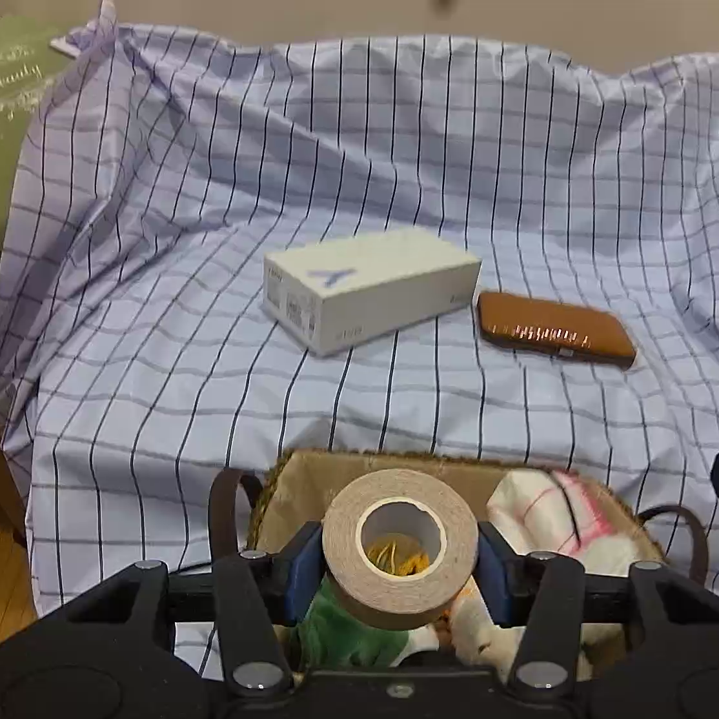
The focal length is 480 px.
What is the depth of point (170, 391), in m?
0.33
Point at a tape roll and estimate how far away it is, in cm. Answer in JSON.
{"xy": [406, 502], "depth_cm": 13.9}
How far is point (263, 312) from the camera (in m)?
0.41
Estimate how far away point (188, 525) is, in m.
0.31
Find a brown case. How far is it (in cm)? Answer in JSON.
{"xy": [564, 330], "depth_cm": 41.9}
